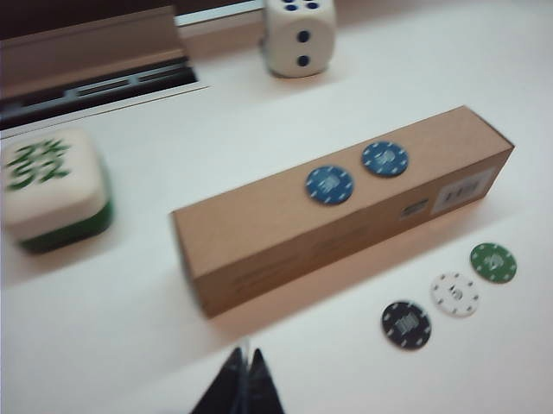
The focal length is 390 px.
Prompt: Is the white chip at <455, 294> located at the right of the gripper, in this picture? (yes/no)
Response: yes

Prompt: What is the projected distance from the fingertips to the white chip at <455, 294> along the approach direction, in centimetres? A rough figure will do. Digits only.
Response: 19

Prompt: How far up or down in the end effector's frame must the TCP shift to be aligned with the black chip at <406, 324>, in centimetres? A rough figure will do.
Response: down: 16

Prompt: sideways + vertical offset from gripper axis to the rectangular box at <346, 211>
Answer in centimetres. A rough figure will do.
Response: right: 6, then down: 7

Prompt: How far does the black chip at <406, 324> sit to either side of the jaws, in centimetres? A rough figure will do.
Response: right: 11

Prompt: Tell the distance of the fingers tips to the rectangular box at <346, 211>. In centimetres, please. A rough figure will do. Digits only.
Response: 22

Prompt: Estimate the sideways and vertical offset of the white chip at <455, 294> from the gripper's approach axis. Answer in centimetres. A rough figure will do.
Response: right: 15, then down: 15

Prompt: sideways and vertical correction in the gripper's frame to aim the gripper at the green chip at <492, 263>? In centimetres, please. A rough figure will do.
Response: right: 19, then down: 13

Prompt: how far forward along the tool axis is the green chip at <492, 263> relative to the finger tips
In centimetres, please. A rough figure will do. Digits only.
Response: 22

